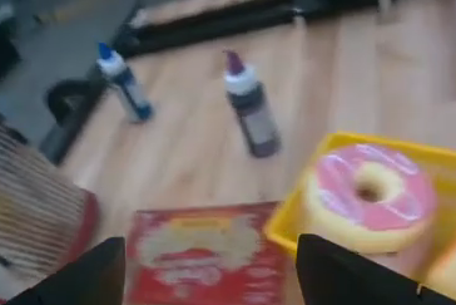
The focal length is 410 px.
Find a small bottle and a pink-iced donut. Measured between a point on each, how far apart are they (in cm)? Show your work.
Small bottle: at (244, 88), depth ≈ 37.3 cm
Pink-iced donut: at (370, 192), depth ≈ 27.9 cm
Offset in the image plane ≈ 11.7 cm
Depth offset = 37.3 - 27.9 = 9.4 cm
Distance = √(offset in the image plane² + depth offset²) = √(11.7² + 9.4²) = 15.0 cm
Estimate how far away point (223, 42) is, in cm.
63.8
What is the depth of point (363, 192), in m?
0.280
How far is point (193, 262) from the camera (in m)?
0.354
